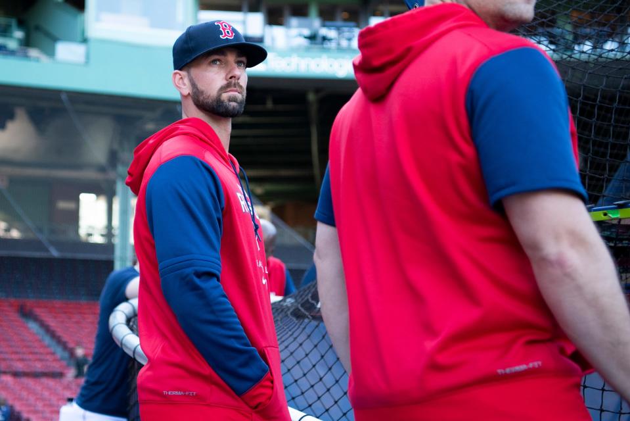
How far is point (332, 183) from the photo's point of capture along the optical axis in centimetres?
170

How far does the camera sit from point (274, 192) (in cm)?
3331

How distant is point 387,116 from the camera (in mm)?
1482

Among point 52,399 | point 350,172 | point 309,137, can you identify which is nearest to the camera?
point 350,172

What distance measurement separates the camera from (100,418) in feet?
13.2

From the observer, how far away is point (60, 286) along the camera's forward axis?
19.2 meters

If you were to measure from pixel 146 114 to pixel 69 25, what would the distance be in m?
4.21

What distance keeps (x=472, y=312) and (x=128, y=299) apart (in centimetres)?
308

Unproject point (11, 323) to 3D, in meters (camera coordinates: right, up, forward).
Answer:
(-6.37, -2.37, 17.60)

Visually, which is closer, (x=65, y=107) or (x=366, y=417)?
(x=366, y=417)

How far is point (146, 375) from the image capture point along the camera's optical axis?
7.70ft

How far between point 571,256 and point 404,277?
0.29m

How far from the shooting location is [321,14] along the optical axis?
28797 mm

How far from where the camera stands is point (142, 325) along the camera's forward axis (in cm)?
249

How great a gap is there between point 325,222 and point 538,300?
1.85 ft

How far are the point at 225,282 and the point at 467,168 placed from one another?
3.88ft

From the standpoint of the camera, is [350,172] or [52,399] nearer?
[350,172]

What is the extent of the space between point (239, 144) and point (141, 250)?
28181 mm

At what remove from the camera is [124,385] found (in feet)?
13.4

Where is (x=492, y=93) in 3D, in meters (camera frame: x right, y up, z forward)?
(0.27, 0.18, 1.28)

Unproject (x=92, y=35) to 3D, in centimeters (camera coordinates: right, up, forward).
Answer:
(-537, 421, 2021)

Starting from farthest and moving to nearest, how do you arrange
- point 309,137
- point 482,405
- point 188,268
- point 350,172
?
point 309,137 > point 188,268 > point 350,172 > point 482,405

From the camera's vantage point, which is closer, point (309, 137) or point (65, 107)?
point (65, 107)
